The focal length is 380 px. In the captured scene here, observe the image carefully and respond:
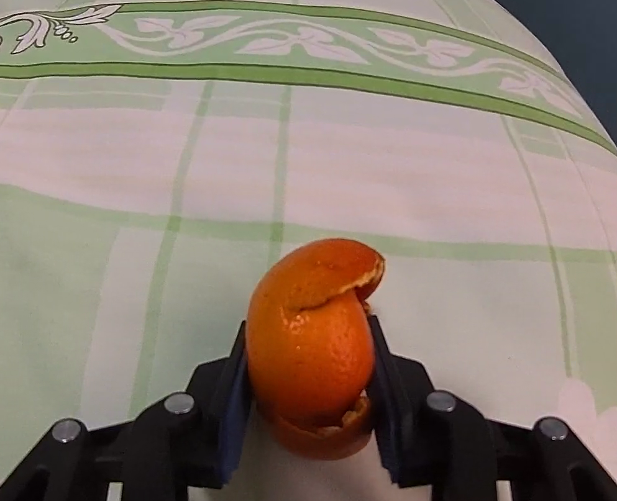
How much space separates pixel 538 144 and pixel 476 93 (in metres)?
0.050

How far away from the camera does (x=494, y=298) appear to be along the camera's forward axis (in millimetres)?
145

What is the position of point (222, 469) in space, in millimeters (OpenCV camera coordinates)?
(-18, 45, 68)

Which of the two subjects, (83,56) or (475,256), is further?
(83,56)

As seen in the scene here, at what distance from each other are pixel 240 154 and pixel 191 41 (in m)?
0.108

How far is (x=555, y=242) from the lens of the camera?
0.159 m

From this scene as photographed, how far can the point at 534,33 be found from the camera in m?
0.780

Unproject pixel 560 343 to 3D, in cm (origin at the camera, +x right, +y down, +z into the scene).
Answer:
(10.9, 4.1, 13.6)

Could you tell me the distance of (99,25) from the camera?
0.700 ft

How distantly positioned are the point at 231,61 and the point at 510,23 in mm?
293

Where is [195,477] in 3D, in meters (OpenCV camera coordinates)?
(-0.023, 0.048, 0.067)

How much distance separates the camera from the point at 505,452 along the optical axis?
68 mm

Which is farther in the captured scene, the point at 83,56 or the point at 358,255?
the point at 83,56

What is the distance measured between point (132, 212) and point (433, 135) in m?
0.151

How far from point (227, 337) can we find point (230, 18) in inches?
8.46

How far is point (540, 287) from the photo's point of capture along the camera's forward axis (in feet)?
0.485

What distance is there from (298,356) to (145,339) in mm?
64

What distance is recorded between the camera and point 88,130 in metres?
0.163

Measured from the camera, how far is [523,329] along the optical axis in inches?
5.48

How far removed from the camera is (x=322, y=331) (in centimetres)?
9.1

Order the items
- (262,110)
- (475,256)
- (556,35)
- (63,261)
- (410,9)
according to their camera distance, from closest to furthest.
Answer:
(63,261) → (475,256) → (262,110) → (410,9) → (556,35)

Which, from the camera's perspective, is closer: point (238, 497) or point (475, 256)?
point (238, 497)

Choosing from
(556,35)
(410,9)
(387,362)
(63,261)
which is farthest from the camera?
(556,35)
